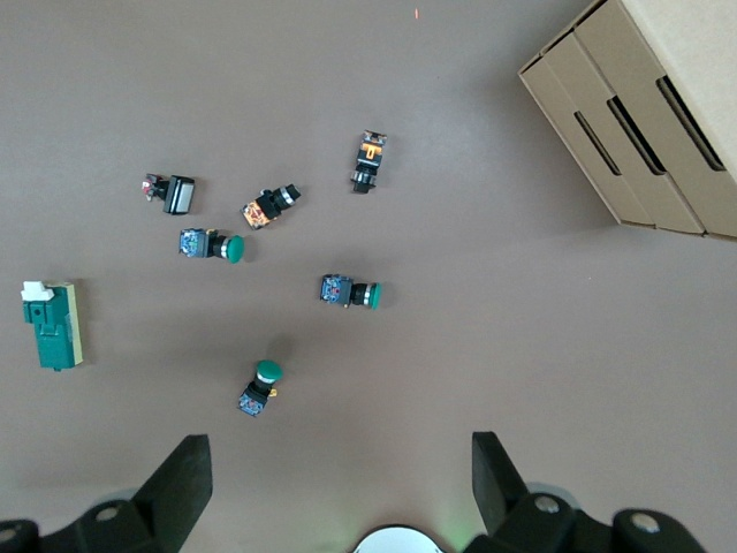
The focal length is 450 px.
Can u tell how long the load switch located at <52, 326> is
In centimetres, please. Estimated 12.8 centimetres.
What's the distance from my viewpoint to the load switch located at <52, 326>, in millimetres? Looks like 614 millimetres.
